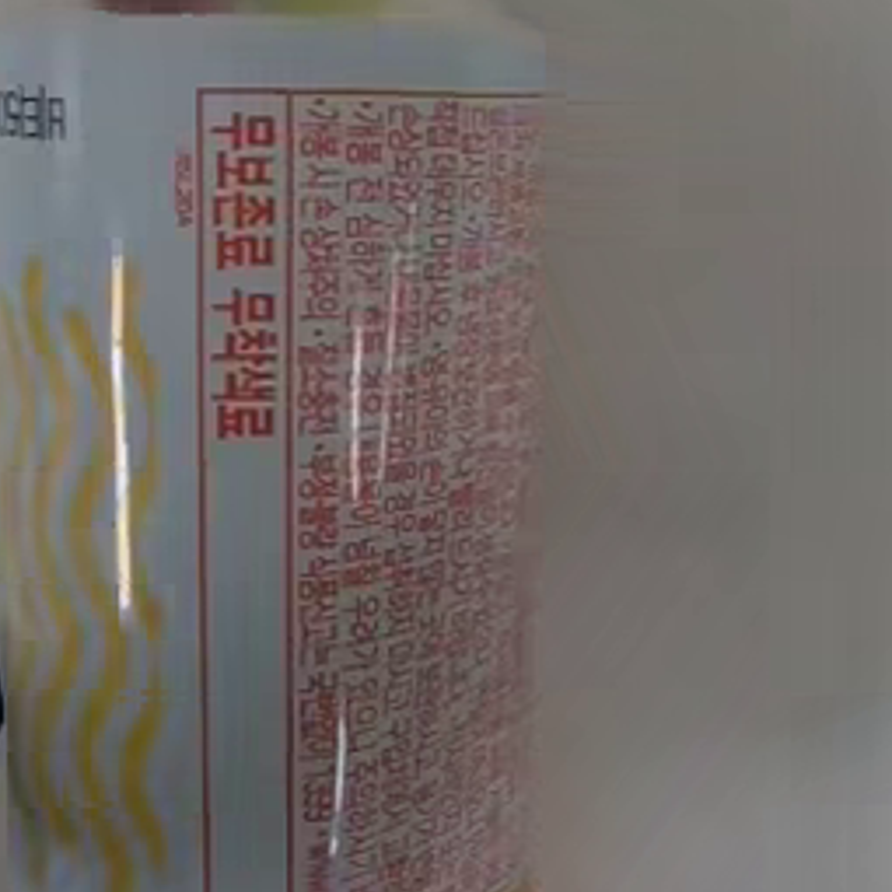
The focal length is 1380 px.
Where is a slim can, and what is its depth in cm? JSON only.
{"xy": [264, 355], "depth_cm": 10.8}
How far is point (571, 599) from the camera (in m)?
0.163
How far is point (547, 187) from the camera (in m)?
0.157
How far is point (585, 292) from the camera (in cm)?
15.8
